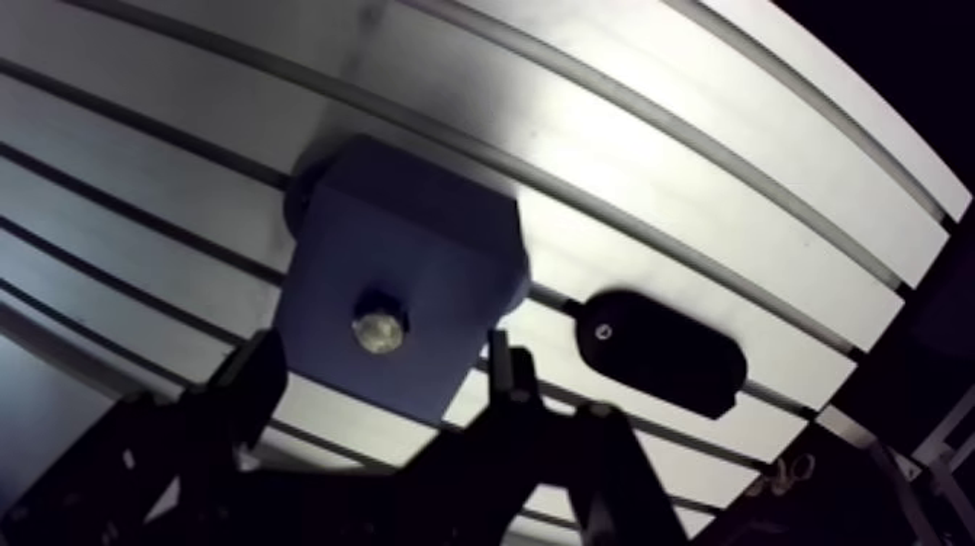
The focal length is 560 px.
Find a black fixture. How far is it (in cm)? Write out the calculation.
Pixel: (662, 355)
Edge pixels: (633, 388), (671, 306)
Size in the image = √((671 - 633)² + (388 - 306)²) = 90 px
Physical size ≈ 4.4 cm
Depth = focal length · physical size / size in the image = 560 · 4.4 / 90 = 27.4 cm
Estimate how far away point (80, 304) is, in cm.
27.7
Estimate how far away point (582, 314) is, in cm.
26.8
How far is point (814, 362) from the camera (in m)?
0.285
